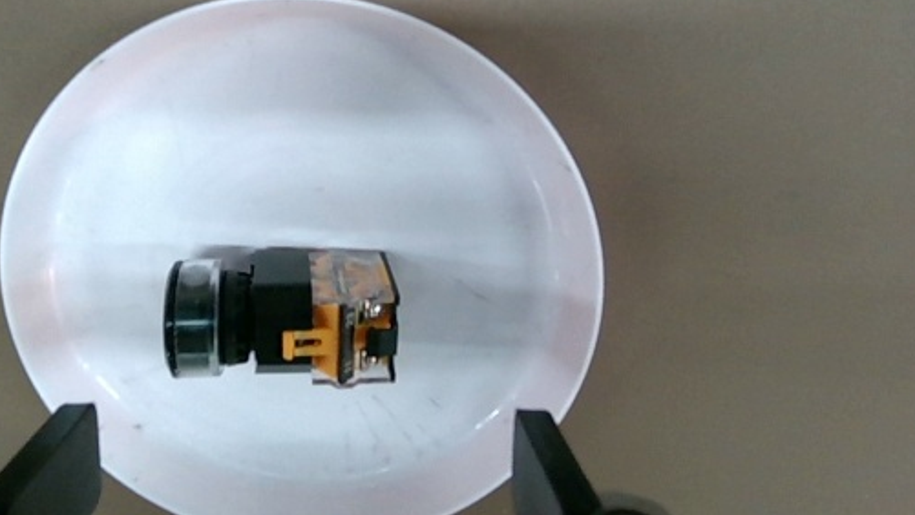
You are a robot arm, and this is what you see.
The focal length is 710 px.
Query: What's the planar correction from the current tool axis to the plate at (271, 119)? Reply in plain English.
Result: Move the gripper 1.6 cm left and 6.8 cm up.
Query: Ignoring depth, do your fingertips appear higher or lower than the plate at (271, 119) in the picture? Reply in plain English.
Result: The fingertips are lower in the picture.
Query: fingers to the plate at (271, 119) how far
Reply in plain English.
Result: 9.5 cm away.
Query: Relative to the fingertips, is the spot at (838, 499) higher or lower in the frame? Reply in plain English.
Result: The spot at (838, 499) is lower in the frame.
